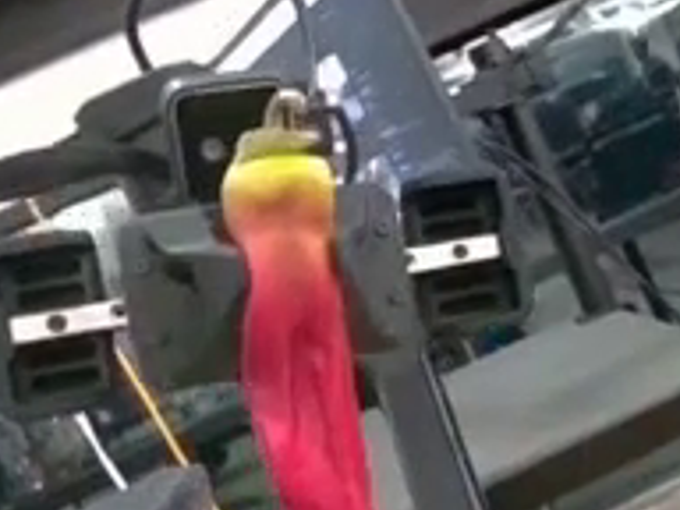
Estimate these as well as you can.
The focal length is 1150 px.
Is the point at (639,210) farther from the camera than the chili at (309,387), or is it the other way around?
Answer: It's the point at (639,210).
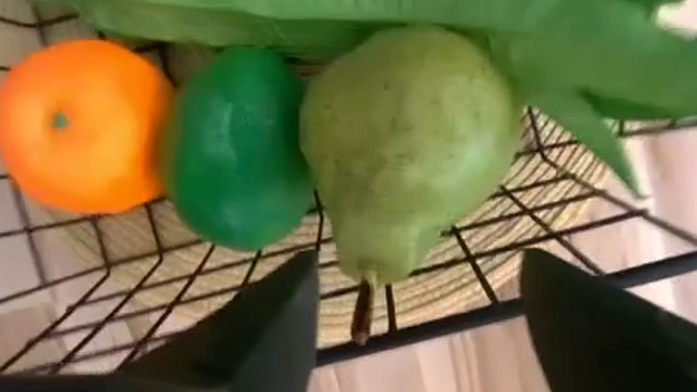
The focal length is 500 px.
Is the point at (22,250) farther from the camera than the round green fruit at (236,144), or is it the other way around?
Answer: It's the point at (22,250).
